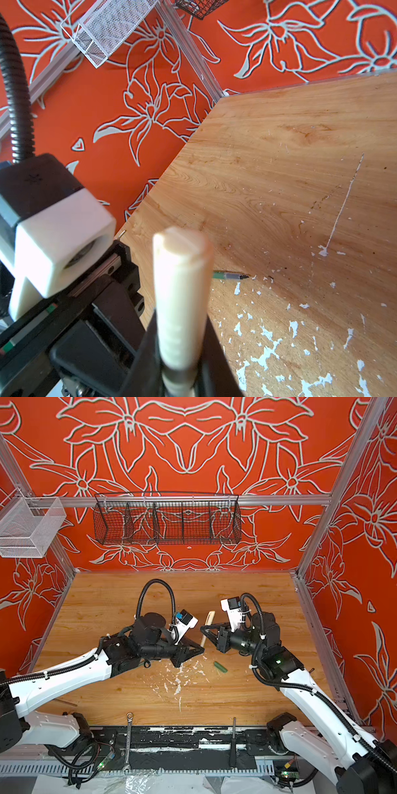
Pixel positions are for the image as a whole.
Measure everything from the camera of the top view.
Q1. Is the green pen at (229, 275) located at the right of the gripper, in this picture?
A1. Yes

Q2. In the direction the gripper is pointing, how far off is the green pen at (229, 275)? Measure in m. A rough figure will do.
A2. Still 0.22 metres.

